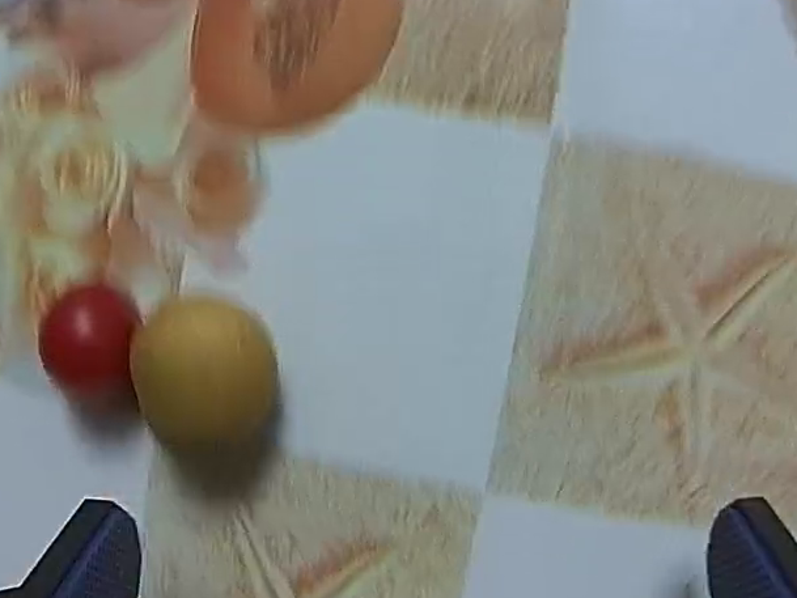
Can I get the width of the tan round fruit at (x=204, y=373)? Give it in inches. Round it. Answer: Approximately 1 inch.
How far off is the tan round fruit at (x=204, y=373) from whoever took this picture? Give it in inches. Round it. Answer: Approximately 5 inches.
